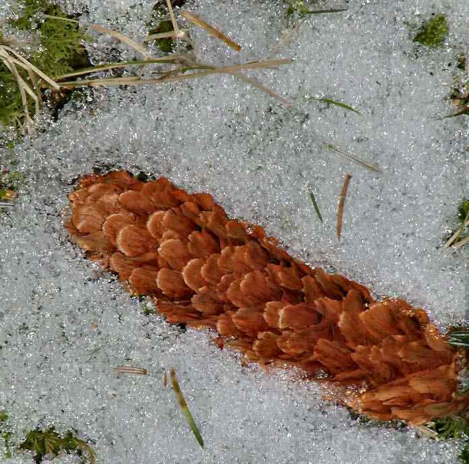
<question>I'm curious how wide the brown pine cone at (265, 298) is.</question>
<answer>27 millimetres</answer>
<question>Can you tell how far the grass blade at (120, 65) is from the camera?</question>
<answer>206 millimetres</answer>
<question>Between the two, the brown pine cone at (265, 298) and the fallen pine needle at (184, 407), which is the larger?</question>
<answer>the brown pine cone</answer>
